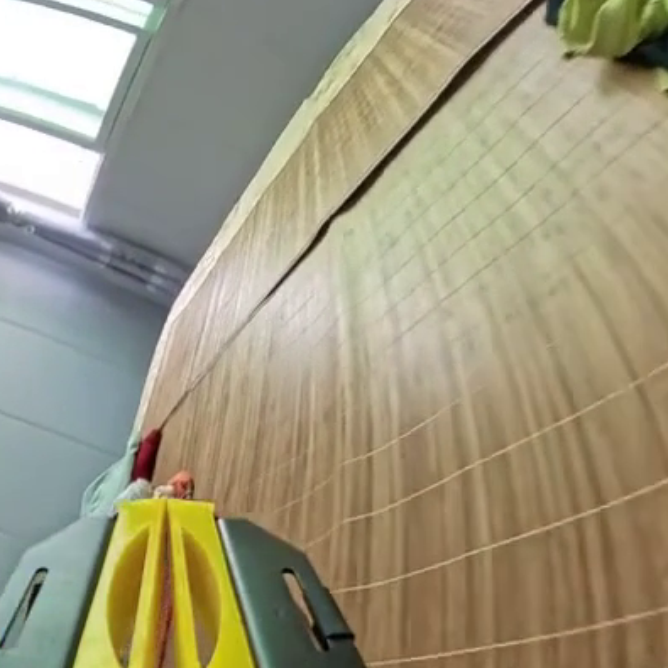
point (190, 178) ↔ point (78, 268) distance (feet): 3.3
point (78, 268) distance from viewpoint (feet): 9.7
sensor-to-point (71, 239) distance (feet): 9.3
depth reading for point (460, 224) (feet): 2.0
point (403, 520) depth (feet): 1.4
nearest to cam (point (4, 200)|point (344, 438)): point (344, 438)
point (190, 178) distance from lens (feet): 8.8
